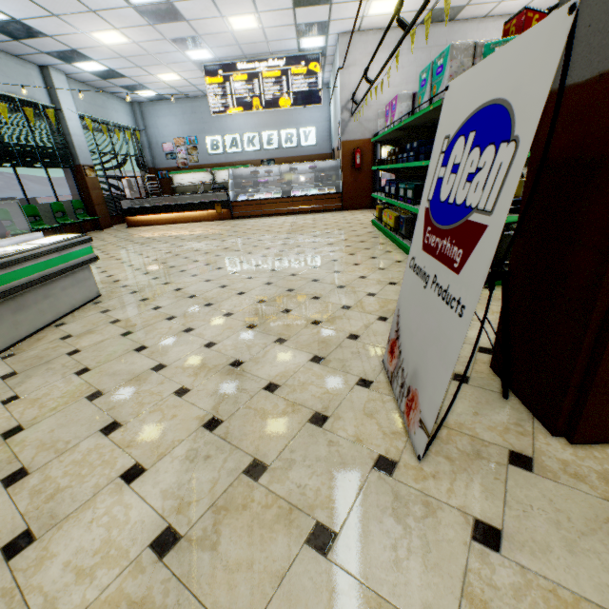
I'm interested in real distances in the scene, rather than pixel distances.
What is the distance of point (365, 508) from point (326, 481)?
205 mm

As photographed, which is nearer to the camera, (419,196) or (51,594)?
(51,594)

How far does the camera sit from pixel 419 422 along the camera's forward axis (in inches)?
59.1

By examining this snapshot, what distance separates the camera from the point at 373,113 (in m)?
9.67

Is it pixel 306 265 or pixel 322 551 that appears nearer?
pixel 322 551

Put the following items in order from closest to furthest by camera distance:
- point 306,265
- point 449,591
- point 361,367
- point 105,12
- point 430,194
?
point 449,591, point 430,194, point 361,367, point 306,265, point 105,12

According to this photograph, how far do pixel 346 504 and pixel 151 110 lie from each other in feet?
59.4

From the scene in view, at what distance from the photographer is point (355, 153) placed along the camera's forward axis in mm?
9992

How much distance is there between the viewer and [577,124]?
1280mm

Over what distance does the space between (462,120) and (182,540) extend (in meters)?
2.14

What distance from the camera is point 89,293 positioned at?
13.0 feet

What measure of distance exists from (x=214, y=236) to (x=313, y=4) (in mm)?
5992

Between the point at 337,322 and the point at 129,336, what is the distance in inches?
79.2

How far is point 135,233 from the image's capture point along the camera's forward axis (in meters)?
9.72

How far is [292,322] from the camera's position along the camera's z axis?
2.96 metres

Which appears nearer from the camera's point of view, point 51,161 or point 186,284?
point 186,284

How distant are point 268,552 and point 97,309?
3.58 meters

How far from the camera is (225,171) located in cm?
1529

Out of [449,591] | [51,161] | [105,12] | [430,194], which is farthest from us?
[51,161]

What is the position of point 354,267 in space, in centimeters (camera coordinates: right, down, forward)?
(73, -53, 445)

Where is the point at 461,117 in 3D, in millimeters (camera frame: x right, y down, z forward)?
(709, -847, 1379)

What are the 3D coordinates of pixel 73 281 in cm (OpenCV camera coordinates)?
(-282, -28, 372)

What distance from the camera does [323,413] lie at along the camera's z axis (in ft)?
5.92
